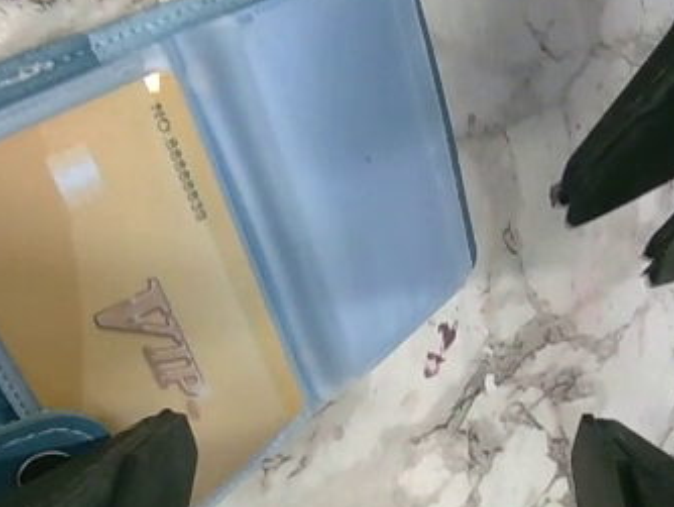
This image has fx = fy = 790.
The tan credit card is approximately 2.1 inches in width.
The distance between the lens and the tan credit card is 5.8 inches.
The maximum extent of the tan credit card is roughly 3.3 inches.
